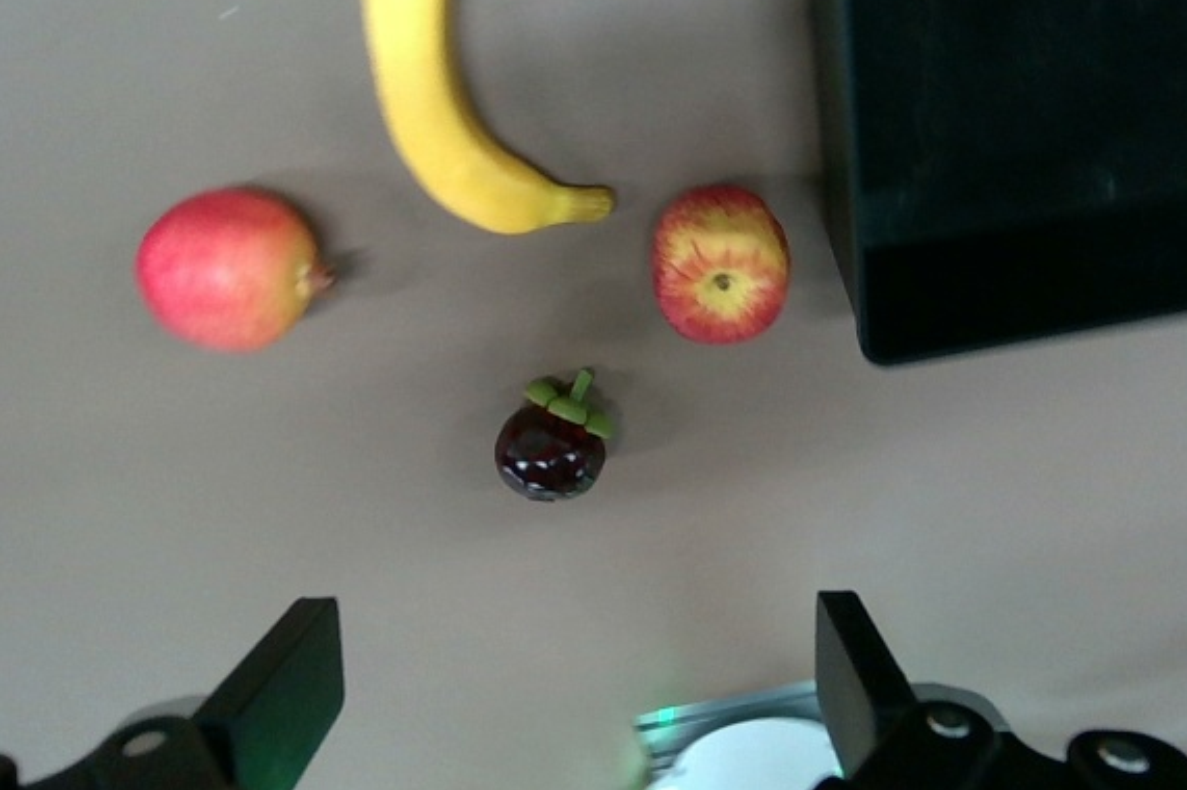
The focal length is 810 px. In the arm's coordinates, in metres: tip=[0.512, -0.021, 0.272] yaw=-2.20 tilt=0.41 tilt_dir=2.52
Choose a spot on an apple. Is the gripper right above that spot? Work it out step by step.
Apple: at (722, 265)
Going straight down, the gripper lands at: (606, 166)
Gap right in the picture ~ 0.053 m
Gap up in the picture ~ -0.027 m
Picture right, in the arm's axes = (cos(yaw), sin(yaw)) = (cos(-2.20), sin(-2.20)) = (-0.589, -0.808)
Picture up, in the arm's axes = (-sin(yaw), cos(yaw)) = (0.808, -0.589)
Move = gap right * picture right + gap up * picture up = 0.053 * (-0.589, -0.808) + (-0.027) * (0.808, -0.589) = (-0.053, -0.027) m
Goal = tip + move = (0.512, -0.021) + (-0.053, -0.027) = (0.459, -0.048) m
Distance to move = sqrt((-0.053)**2 + (-0.027)**2) = 0.059 m
Lined up (within 0.02 m)? 0.059 >= 0.02, so no
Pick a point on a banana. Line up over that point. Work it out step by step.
Banana: at (431, 73)
Going straight down, the gripper lands at: (606, 166)
Gap right in the picture ~ -0.074 m
Gap up in the picture ~ 0.056 m
Picture right, in the arm's axes = (cos(yaw), sin(yaw)) = (cos(-2.20), sin(-2.20)) = (-0.589, -0.808)
Picture up, in the arm's axes = (-sin(yaw), cos(yaw)) = (0.808, -0.589)
Move = gap right * picture right + gap up * picture up = -0.074 * (-0.589, -0.808) + 0.056 * (0.808, -0.589) = (0.089, 0.027) m
Goal = tip + move = (0.512, -0.021) + (0.089, 0.027) = (0.601, 0.006) m
Distance to move = sqrt(0.089**2 + 0.027**2) = 0.093 m
Lined up already (within 0.02 m)? 0.093 >= 0.02, so no
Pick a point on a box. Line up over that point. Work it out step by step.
Box: at (1044, 269)
Going straight down, the gripper lands at: (606, 166)
Gap right in the picture ~ 0.212 m
Gap up in the picture ~ -0.041 m
Picture right, in the arm's axes = (cos(yaw), sin(yaw)) = (cos(-2.20), sin(-2.20)) = (-0.589, -0.808)
Picture up, in the arm's axes = (-sin(yaw), cos(yaw)) = (0.808, -0.589)
Move = gap right * picture right + gap up * picture up = 0.212 * (-0.589, -0.808) + (-0.041) * (0.808, -0.589) = (-0.158, -0.147) m
Goal = tip + move = (0.512, -0.021) + (-0.158, -0.147) = (0.354, -0.168) m
Distance to move = sqrt((-0.158)**2 + (-0.147)**2) = 0.216 m
Lined up already (within 0.02 m)? 0.216 >= 0.02, so no
